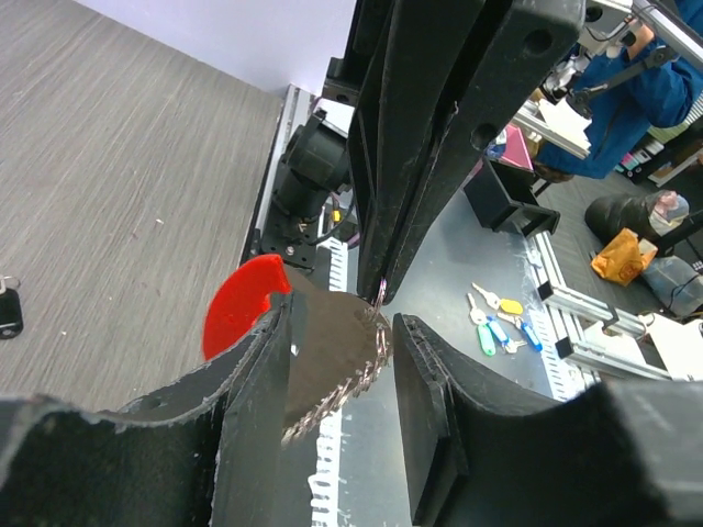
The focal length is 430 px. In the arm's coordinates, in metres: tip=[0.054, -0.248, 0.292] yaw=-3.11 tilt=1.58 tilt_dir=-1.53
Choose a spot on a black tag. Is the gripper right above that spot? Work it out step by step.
Black tag: at (11, 310)
Spot straight below the gripper: (187, 493)
Gap right in the image ≈ -0.172 m
Gap up in the image ≈ 0.121 m
Image right, in the arm's axes = (cos(yaw), sin(yaw)) = (cos(-3.11), sin(-3.11)) = (-1.000, -0.032)
Image up, in the arm's axes = (-sin(yaw), cos(yaw)) = (0.032, -1.000)
Move = gap right · image right + gap up · image up = -0.172 · (-1.000, -0.032) + 0.121 · (0.032, -1.000) = (0.176, -0.115) m
Goal = tip + move = (0.054, -0.248) + (0.176, -0.115) = (0.230, -0.363) m
Length of the move = √(0.176² + (-0.115)²) = 0.210 m
Lined up (within 0.02 m)? 0.210 ≥ 0.02, so no
